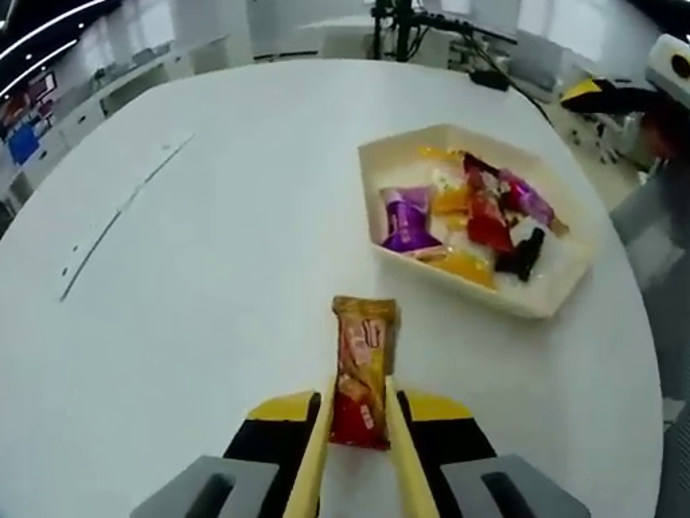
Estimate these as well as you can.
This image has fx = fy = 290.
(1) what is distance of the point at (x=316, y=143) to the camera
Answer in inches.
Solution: Approx. 11.9 in
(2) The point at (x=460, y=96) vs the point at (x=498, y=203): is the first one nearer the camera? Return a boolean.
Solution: False
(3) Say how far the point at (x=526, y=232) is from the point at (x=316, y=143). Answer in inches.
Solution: Approx. 9.2 in
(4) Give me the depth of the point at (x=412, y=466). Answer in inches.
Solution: Approx. 2.2 in
